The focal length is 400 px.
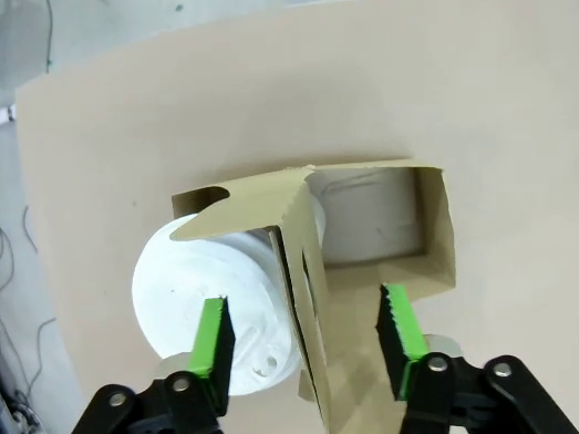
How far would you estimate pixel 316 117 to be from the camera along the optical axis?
0.33 meters

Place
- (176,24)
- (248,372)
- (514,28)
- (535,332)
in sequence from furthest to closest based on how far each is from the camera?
(176,24)
(535,332)
(514,28)
(248,372)

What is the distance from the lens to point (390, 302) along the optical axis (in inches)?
5.38

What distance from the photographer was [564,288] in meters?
0.34

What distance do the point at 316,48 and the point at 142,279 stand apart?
240mm

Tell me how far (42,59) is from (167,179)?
4.279 ft

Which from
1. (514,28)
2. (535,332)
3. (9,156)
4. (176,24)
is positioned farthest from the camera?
(9,156)

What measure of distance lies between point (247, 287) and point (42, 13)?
5.214ft

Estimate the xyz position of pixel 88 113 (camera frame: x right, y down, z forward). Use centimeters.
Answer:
(-19.2, -9.9, 34.3)

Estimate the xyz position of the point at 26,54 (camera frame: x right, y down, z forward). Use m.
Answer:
(-1.004, -0.621, 1.218)

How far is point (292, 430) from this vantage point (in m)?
0.38

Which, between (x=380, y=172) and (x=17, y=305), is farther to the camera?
(x=17, y=305)

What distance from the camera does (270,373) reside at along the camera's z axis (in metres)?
0.17

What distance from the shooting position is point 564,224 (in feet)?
1.07

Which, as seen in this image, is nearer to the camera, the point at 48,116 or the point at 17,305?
the point at 48,116

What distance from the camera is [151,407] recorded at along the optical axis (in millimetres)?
95

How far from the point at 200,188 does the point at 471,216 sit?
23.4 centimetres

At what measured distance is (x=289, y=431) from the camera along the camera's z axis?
378 millimetres

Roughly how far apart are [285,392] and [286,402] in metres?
0.01

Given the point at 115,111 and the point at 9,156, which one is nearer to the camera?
the point at 115,111

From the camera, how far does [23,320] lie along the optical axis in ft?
4.47

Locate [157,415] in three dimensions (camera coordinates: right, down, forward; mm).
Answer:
(-34, 52, 93)

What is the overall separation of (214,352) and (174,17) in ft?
4.22
